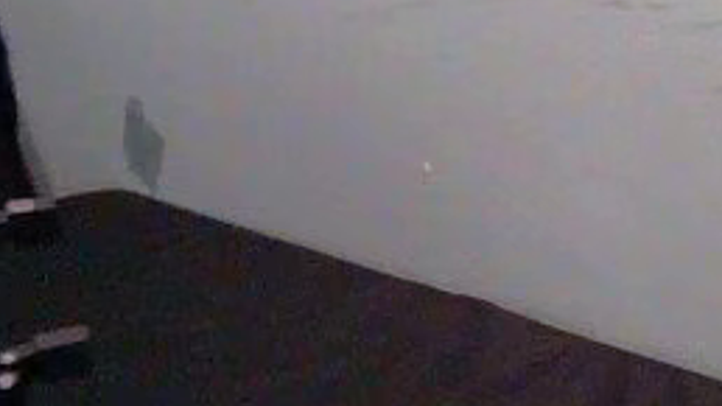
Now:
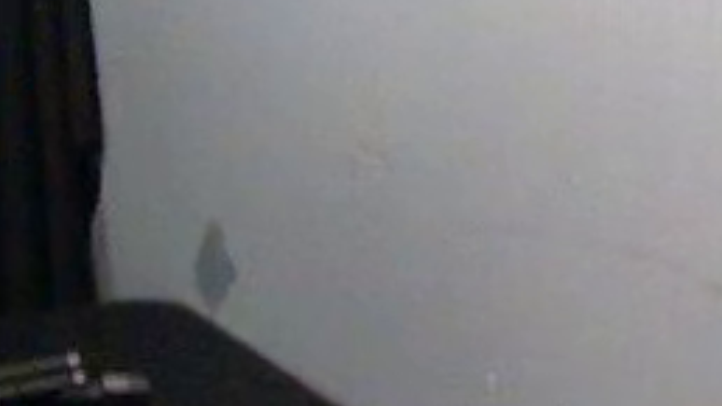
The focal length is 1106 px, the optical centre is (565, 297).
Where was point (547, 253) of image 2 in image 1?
[448, 19]
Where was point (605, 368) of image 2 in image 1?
[530, 121]
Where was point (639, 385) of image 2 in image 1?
[565, 128]
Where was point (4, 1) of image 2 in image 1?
out of view
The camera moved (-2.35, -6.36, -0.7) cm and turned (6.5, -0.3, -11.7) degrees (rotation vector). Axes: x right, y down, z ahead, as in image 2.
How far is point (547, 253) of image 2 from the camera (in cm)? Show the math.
Match in image 1: (448, 19)
Lens distortion: small
Corrected for the turn = (448, 19) rotated by (-6.5, 0.3, 11.7) degrees = (501, 132)
Shift in y = 132 − 253 = -121 px
Pixels from centre = 132 − 297 = -165 px
Depth = (focal length × move down − pixels from centre × move ahead) ÷ shift = (1106 × (-6.36) − (-165) × (-0.7)) ÷ (-121) = (-7034.16 − 115.5) ÷ (-121) = -7149.66 ÷ (-121) = 59.1 cm
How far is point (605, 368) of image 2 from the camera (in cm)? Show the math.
Match in image 1: (530, 121)
Lens distortion: small
Corrected for the turn = (530, 121) rotated by (-6.5, 0.3, 11.7) degrees = (559, 244)
Shift in y = 244 − 368 = -124 px
Pixels from centre = 244 − 297 = -53 px
Depth = (focal length × move down − pixels from centre × move ahead) ÷ shift = (1106 × (-6.36) − (-53) × (-0.7)) ÷ (-124) = (-7034.16 − 37.1) ÷ (-124) = -7071.26 ÷ (-124) = 57.0 cm
